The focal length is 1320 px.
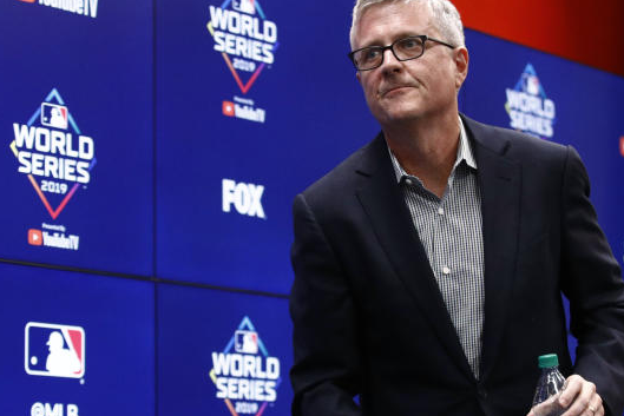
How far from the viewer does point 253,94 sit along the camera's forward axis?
4.32 meters

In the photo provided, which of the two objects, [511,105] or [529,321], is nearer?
[529,321]

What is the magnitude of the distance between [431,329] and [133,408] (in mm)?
1576

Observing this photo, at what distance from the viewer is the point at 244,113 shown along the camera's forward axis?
14.0 feet

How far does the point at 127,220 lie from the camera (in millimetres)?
3858

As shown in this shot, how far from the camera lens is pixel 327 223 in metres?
2.56

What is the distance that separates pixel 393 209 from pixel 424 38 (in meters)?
0.33

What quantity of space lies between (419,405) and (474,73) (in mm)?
2861

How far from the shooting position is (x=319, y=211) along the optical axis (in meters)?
2.57

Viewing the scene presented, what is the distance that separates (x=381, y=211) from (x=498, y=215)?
219 millimetres

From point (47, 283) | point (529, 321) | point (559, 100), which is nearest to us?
point (529, 321)

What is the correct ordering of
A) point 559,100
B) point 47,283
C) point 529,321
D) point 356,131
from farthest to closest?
point 559,100
point 356,131
point 47,283
point 529,321

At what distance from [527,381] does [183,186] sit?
184 cm

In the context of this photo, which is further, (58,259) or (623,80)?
(623,80)

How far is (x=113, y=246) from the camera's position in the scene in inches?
150

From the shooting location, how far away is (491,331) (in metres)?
2.41

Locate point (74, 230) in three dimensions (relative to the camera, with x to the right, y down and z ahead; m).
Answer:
(-0.68, 0.06, 3.73)

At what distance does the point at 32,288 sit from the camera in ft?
11.8

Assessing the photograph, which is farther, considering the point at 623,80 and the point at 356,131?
the point at 623,80

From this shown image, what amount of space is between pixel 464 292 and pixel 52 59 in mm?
1773

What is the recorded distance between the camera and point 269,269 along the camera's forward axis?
168 inches

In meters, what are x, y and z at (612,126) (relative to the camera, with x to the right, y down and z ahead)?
(1.28, -0.35, 5.72)

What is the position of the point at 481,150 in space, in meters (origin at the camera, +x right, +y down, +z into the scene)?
(0.33, -0.11, 2.57)
